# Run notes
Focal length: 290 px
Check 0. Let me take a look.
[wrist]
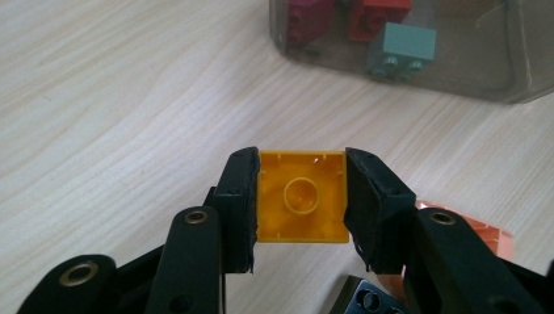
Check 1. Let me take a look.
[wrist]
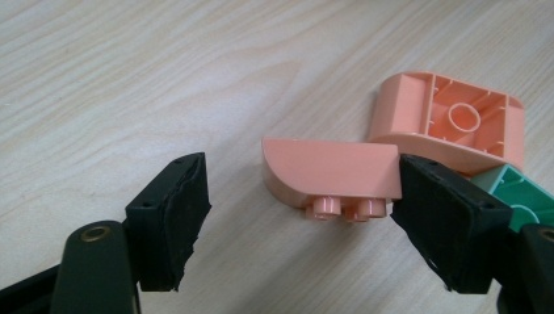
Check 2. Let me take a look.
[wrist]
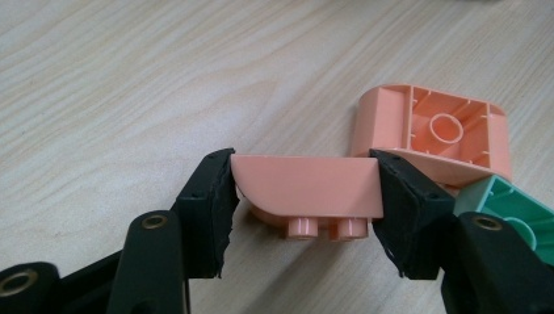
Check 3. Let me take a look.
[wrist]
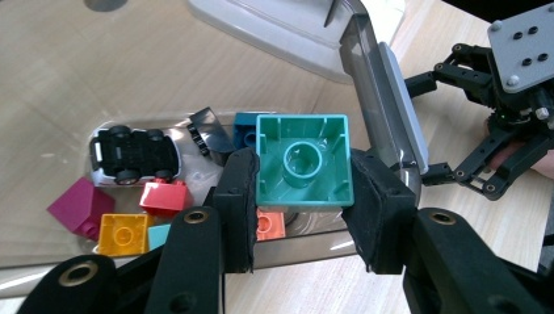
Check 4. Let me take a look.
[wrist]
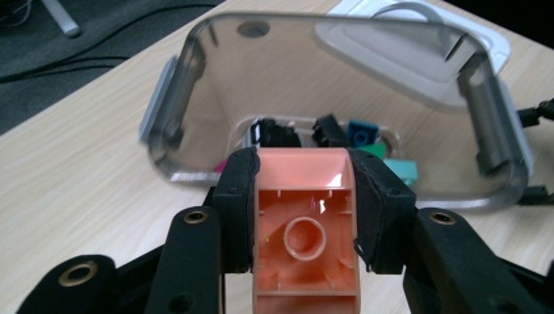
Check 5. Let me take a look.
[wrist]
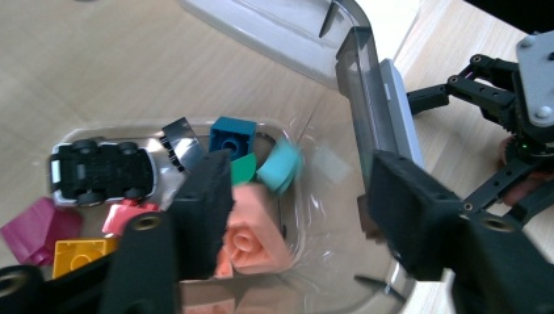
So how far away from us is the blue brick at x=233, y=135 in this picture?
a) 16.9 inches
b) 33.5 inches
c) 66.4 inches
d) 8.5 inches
d)
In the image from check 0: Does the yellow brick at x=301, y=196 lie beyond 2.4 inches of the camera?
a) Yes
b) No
a)
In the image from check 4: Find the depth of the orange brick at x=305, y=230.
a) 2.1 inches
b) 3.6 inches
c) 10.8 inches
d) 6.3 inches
b)
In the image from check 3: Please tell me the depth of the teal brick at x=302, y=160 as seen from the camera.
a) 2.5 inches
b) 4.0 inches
b)
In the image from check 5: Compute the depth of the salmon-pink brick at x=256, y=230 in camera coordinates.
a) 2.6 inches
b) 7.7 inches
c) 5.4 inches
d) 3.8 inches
b)
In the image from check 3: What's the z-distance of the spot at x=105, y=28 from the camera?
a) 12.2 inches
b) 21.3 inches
a)
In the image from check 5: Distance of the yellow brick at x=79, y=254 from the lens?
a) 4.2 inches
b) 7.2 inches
b)
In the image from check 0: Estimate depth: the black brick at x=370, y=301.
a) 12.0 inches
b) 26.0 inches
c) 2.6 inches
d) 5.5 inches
d)
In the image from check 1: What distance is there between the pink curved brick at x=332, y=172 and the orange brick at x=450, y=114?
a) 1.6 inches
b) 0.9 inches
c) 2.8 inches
c)
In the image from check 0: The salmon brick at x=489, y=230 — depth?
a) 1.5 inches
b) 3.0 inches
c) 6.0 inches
c)
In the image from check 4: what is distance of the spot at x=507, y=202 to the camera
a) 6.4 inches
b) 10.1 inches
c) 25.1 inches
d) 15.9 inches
a)
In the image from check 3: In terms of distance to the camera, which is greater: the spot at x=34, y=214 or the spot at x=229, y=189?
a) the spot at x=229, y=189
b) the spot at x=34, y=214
b)
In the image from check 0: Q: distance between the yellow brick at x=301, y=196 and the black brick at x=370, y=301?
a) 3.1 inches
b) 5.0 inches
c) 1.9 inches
a)
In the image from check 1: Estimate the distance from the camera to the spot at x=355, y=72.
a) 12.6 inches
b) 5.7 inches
b)
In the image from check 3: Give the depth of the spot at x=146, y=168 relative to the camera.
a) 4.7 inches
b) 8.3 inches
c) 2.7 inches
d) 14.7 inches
b)
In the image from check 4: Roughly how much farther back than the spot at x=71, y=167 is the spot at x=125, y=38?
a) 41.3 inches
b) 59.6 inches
a)
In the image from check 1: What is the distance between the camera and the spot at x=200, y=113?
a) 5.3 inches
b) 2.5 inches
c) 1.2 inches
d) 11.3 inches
a)
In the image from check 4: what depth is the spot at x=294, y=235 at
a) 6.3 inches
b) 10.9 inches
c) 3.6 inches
c)
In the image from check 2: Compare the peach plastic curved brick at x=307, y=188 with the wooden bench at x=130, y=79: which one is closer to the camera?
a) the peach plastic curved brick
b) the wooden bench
a)
